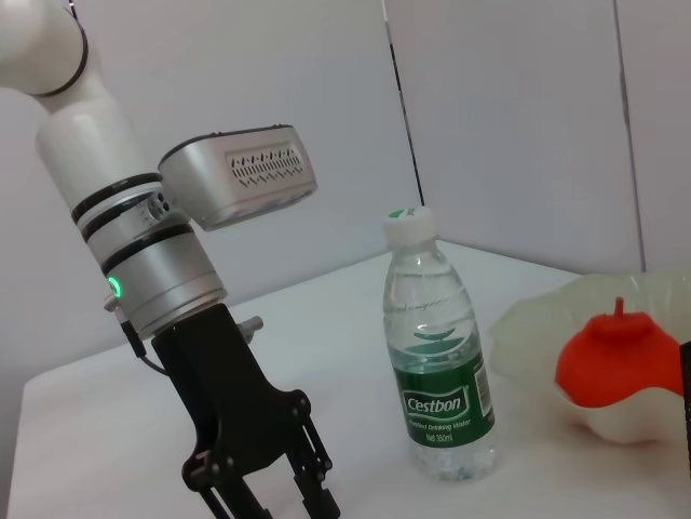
Which one is less deep in the scene, the spot at pixel x=569, y=226 or the bottle at x=437, y=347? Return JSON.
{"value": "bottle at x=437, y=347"}
distance the spot at pixel x=22, y=301 and the bottle at x=437, y=347
Answer in cm. Roughly is fine. Return JSON.
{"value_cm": 62}
quick q: the spot at pixel x=147, y=409 farther from cam than the spot at pixel x=22, y=301? Return JSON.
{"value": false}
What distance is the spot at pixel x=656, y=407 from the camera at (cm)? Roughly is fine. Return JSON.
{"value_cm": 38}
I want to know how far the spot at pixel x=140, y=409 is from the camera. Answer in cm. Roughly is fine. Return JSON.
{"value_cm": 66}
Distance of the spot at pixel x=520, y=62 from the lens (cm)? Roughly is fine. Return JSON.
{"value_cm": 74}
the depth at the spot at pixel x=546, y=81 (cm)? Roughly is fine. Return JSON.
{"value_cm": 71}
